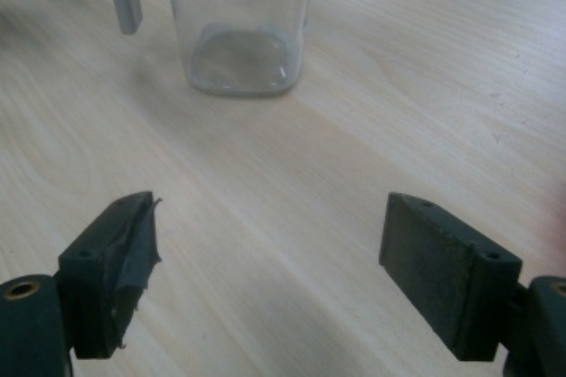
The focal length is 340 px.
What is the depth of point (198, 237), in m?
0.157
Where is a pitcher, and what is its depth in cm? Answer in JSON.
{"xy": [238, 35], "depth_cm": 18.4}
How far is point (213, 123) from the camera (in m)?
0.198
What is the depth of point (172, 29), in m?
0.254
